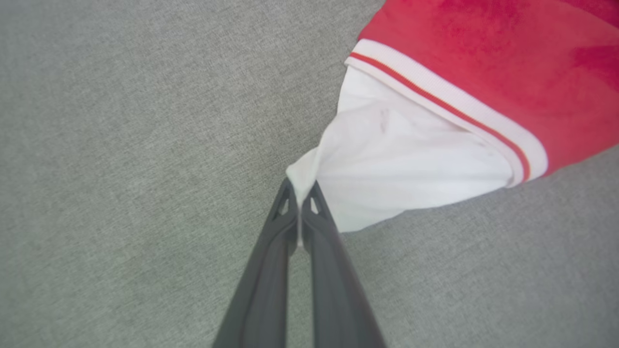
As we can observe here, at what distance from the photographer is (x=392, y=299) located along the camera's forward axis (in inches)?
5.19

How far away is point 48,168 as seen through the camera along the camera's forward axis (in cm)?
13.9

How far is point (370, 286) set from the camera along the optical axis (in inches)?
5.20

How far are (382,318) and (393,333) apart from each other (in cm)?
1.1

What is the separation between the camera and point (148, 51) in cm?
15.0

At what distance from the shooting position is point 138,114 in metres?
0.14

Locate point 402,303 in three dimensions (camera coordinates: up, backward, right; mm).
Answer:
(-78, -132, 53)

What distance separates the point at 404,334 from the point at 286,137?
13.2 centimetres

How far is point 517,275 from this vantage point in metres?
0.14

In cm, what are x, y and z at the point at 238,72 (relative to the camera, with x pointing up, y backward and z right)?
(5.8, -14.6, -4.3)

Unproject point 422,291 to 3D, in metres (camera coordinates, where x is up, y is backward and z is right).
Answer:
(-0.072, -0.133, 0.065)

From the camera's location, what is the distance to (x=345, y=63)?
14.6cm

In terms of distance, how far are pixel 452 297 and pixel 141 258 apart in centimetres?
18.0

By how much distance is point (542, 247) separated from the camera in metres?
0.14

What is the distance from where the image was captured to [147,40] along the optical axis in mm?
151

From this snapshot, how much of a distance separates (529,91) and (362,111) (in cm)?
9.9

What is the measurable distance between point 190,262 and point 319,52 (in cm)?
14.6

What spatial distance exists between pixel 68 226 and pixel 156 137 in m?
0.07
